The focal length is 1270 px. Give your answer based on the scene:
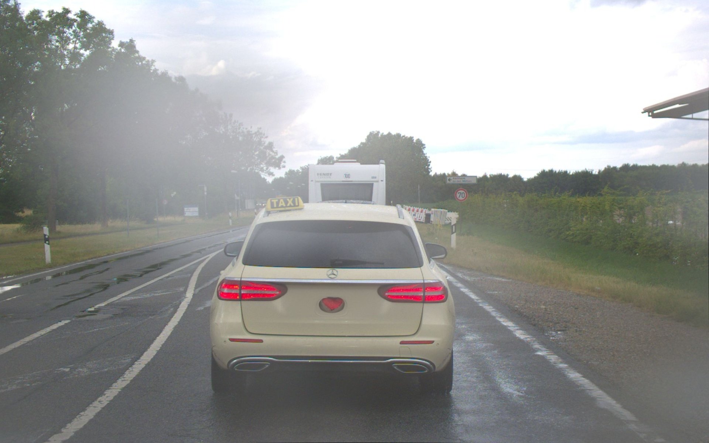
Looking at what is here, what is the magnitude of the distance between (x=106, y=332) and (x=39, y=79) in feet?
155

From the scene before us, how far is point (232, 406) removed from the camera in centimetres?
894

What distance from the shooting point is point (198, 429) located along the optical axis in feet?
27.6

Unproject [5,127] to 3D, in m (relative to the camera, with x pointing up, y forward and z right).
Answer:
(4.05, 57.56, -15.78)

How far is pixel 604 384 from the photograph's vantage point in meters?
10.7

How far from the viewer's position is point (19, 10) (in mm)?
60349

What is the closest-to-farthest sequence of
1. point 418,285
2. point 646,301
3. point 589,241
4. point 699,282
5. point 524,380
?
1. point 418,285
2. point 524,380
3. point 646,301
4. point 699,282
5. point 589,241

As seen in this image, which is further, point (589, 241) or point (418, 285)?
point (589, 241)

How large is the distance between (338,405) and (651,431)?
7.00ft

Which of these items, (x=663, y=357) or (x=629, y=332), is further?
(x=629, y=332)

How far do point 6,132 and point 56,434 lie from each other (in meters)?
56.1

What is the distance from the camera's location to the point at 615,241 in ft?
122

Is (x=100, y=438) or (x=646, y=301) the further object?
(x=646, y=301)

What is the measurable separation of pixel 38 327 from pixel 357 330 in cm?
772

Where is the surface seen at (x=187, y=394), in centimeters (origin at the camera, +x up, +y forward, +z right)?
(-139, 998, -130)

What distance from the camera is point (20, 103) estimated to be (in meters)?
56.8

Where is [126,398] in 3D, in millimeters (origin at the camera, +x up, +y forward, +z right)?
(-1386, 9730, -1735)

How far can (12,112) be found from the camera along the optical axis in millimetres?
56841

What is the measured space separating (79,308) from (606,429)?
1113 centimetres

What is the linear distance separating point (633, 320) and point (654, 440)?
9652mm

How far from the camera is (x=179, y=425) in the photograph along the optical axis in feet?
27.5

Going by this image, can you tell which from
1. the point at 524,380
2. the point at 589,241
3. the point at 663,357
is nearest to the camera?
the point at 524,380

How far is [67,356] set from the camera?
1204 cm
